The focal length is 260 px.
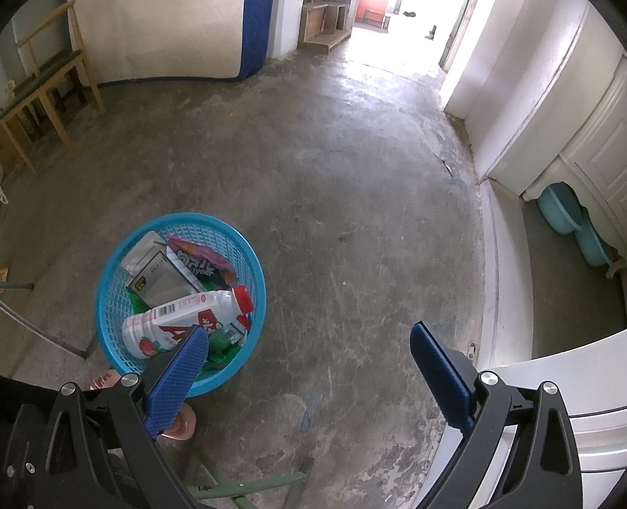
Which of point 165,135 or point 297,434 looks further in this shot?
point 165,135

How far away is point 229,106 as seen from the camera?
2.459ft

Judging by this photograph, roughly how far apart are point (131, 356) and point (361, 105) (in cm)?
98.7

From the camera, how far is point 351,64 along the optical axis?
101.7 cm

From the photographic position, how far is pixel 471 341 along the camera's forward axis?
478 millimetres

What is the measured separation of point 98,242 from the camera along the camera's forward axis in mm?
479

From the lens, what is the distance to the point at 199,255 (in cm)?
36.1

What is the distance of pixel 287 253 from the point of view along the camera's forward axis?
1.738 feet

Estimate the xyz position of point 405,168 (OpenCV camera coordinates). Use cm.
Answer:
(27.1, -25.4, 68.4)

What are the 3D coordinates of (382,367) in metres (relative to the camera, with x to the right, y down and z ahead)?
(0.135, 0.218, 0.445)

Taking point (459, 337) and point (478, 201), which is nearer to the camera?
point (459, 337)

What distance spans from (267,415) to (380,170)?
649 mm

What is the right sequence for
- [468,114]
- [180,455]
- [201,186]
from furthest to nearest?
[468,114], [201,186], [180,455]

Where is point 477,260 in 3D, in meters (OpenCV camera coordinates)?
(0.438, 0.015, 0.575)

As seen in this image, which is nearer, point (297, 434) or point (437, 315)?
point (297, 434)

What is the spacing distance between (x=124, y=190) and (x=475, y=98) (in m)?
1.41

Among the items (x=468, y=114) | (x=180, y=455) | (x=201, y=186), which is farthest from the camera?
(x=468, y=114)

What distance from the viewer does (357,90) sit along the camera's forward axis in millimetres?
874

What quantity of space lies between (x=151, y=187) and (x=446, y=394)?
731 millimetres

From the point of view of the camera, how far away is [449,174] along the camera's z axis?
0.70 meters

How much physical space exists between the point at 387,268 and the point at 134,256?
480 mm

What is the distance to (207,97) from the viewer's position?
779 millimetres

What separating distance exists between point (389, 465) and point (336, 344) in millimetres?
288
